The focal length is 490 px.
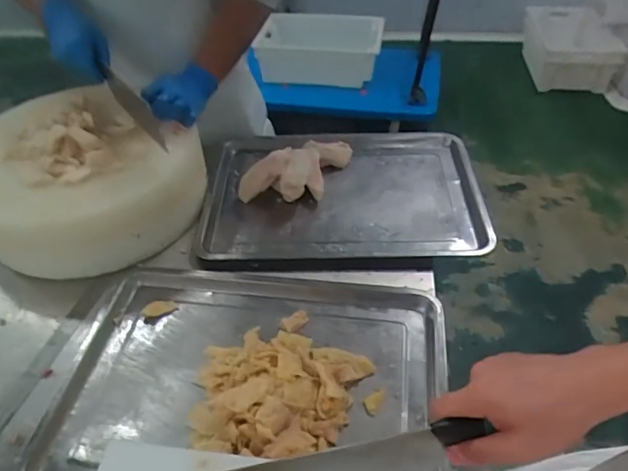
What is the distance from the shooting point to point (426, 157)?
3.222 ft

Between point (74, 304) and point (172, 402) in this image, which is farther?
point (74, 304)

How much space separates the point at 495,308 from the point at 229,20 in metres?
1.283

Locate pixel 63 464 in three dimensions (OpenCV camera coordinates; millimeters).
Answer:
(-294, 269, 571)

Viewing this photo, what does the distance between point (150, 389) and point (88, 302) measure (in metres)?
0.188

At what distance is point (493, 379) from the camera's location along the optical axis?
36.8cm

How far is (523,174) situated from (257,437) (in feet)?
6.975

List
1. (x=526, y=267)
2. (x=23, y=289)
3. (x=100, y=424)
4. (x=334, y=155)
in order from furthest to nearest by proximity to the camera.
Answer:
(x=526, y=267) → (x=334, y=155) → (x=23, y=289) → (x=100, y=424)

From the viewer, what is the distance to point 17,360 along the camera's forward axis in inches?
26.75

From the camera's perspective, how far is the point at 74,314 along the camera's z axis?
717mm

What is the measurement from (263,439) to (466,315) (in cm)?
124.8

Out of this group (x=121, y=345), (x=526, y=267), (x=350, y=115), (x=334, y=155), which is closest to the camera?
(x=121, y=345)

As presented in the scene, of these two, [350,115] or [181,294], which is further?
[350,115]

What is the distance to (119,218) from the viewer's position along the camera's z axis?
0.738 meters

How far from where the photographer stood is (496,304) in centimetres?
168.8

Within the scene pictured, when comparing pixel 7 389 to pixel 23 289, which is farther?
pixel 23 289

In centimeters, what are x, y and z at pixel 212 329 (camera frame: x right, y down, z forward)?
(-14.5, 13.4, 69.3)

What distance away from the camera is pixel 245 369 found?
2.045 feet

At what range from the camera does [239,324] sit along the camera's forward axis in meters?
0.699

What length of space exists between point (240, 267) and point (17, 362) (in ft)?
1.103

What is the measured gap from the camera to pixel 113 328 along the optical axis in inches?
27.49

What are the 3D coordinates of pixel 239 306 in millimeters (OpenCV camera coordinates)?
(-110, 106, 719)

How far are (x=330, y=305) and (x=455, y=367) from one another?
920 mm
